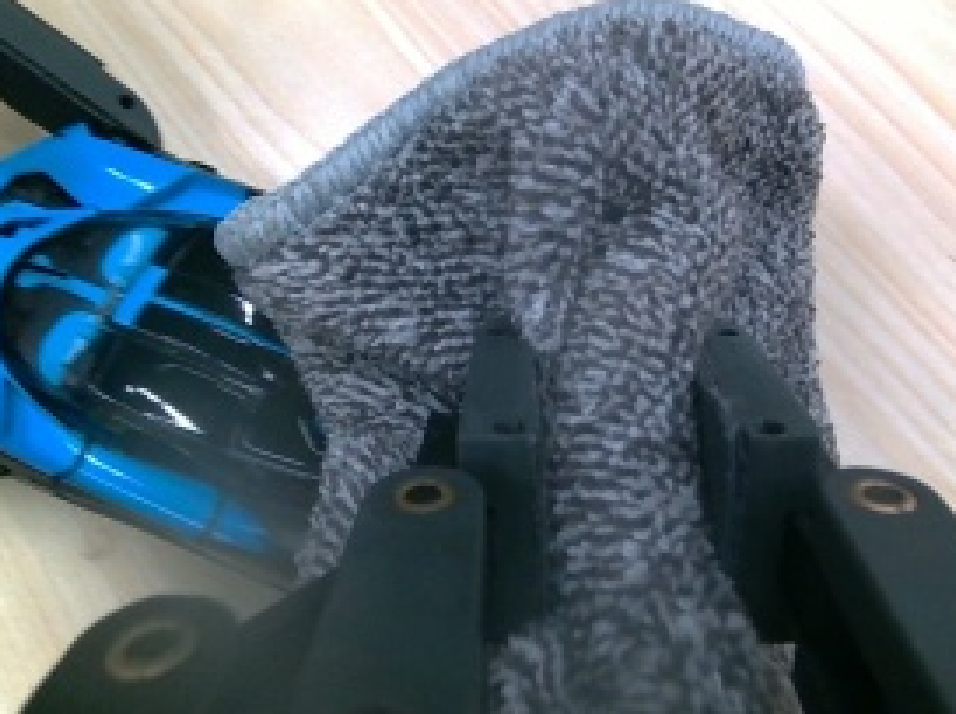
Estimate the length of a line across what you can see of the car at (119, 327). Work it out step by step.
Real size ≈ 6.4 cm
Endpoints: (56, 492), (184, 163)
Apparent size = √((184 - 56)² + (492 - 163)²) = 353 px
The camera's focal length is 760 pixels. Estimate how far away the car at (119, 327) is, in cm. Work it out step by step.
Distance = focal length × real size / apparent size = 760 × 6.4 / 353 = 13.8 cm
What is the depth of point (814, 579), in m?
0.07
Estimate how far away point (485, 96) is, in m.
0.09
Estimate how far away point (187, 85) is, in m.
0.19
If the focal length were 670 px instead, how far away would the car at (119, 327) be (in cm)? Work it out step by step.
Distance = focal length × real size / apparent size = 670 × 6.4 / 353 = 12.1 cm
